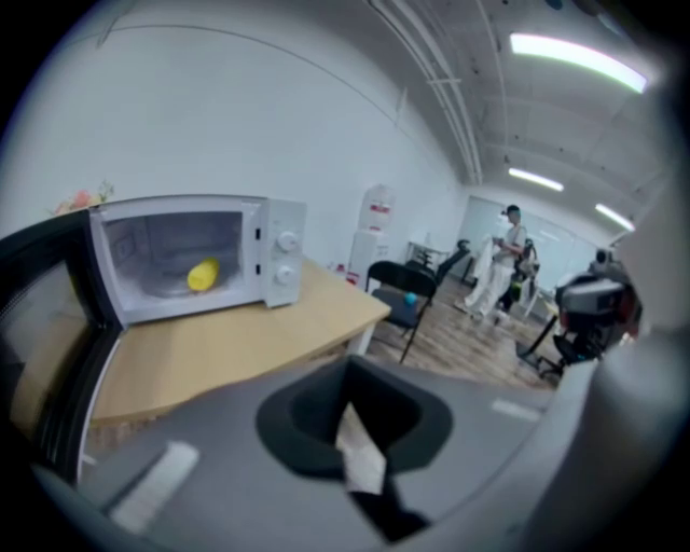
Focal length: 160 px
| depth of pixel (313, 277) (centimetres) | 58.4 |
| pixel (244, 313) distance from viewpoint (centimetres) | 33.4 |
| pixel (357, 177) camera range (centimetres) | 141.9 |
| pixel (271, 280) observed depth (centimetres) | 33.4 |
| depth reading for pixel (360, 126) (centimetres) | 119.8 |
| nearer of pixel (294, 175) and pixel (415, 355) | pixel (294, 175) |
